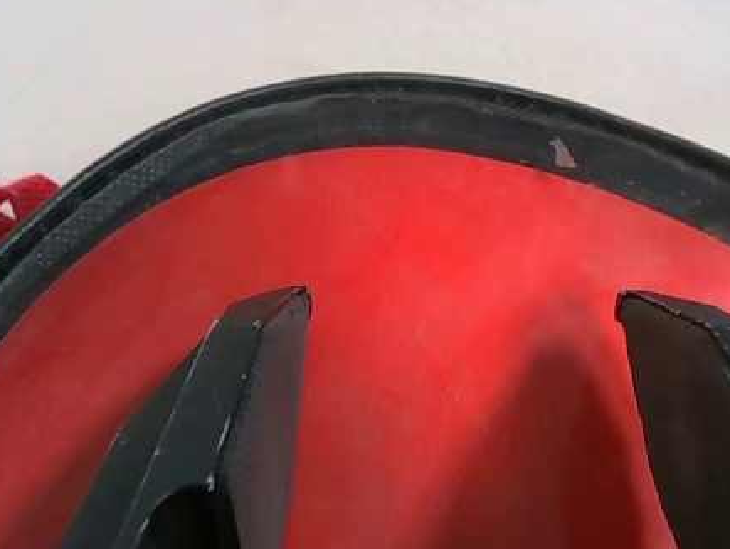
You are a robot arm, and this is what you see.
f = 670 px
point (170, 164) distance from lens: 12.4 centimetres
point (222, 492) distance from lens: 6.2 centimetres
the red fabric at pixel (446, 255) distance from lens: 12.4 centimetres
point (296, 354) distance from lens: 10.1 centimetres
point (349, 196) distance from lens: 12.7 centimetres
